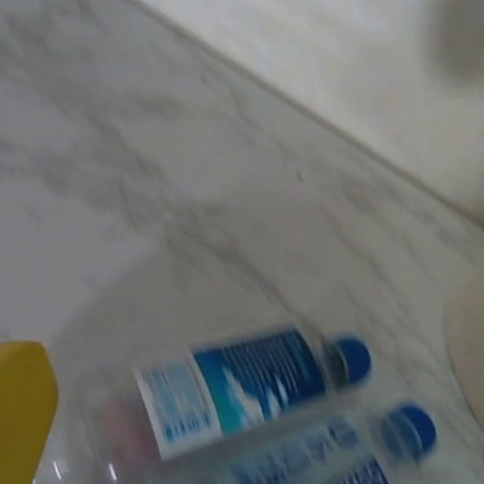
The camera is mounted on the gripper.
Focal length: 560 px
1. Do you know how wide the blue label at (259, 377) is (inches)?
My estimate is 1.5in.
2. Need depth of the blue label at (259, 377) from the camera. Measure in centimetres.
Approximately 26.3cm.
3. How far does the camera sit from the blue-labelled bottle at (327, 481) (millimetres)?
Maybe 246mm.
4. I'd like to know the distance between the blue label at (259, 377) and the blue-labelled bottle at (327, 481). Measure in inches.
Around 2.2in.
